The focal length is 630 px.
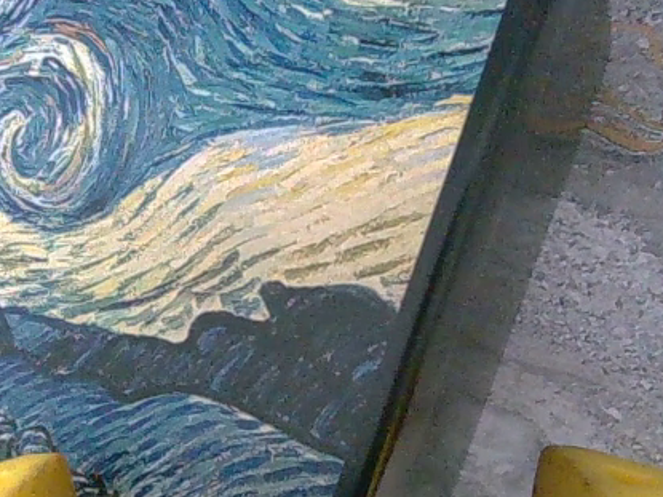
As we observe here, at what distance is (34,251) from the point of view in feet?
0.336

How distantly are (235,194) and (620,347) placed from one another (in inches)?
3.81

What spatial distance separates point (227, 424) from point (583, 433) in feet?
0.293

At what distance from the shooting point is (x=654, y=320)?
139 millimetres

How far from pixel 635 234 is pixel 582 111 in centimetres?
3.2

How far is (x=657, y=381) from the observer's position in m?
0.137

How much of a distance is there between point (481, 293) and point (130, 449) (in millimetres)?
93

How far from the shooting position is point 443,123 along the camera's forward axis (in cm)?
8.5

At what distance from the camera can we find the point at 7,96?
0.353 feet

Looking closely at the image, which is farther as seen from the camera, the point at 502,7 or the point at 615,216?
the point at 615,216

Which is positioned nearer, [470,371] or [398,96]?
[398,96]

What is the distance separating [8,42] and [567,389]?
5.36 inches

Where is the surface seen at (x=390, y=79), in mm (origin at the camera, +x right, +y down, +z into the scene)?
(8, -24, 88)

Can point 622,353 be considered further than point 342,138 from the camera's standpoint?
Yes

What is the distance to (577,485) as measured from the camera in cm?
8.2

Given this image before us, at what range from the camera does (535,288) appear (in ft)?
0.492

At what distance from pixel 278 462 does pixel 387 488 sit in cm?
7.9

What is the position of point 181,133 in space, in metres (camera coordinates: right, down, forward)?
(-0.024, -0.018, 0.096)

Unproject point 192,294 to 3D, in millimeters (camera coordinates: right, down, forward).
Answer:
(-21, 7, 93)

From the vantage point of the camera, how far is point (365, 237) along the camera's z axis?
0.087 m

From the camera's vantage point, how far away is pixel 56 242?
101 mm
